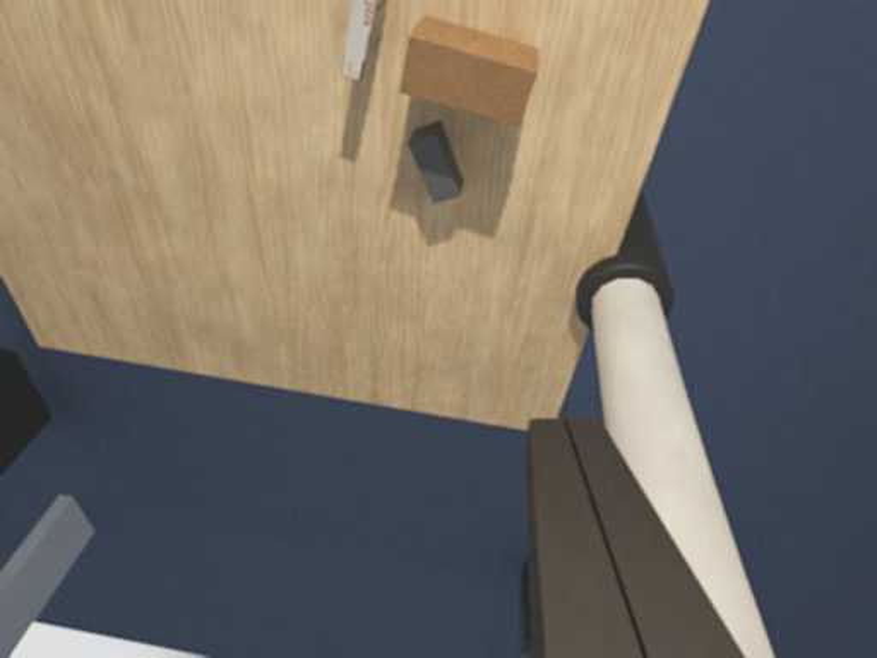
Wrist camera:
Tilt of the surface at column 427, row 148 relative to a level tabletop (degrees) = 1
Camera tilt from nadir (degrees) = 41
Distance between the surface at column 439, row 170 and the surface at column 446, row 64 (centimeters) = 10
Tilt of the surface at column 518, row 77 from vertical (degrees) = 89
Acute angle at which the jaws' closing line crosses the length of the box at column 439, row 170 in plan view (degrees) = 69
